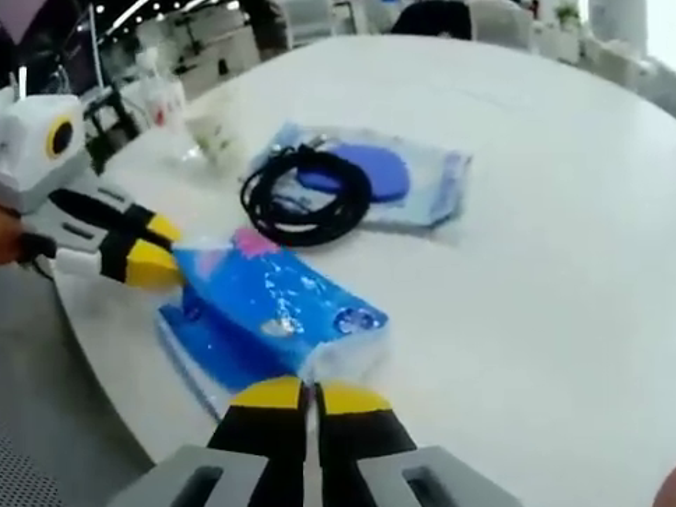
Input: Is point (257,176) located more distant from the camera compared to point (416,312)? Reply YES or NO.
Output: YES
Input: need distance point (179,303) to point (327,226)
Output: Just about 131mm.
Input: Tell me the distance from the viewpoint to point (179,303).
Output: It's about 206mm away.
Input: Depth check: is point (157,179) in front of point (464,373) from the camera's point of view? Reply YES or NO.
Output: NO
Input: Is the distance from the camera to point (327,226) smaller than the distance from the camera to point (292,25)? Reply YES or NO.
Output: YES
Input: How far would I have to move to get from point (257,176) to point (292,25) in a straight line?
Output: Estimated: 2882mm.
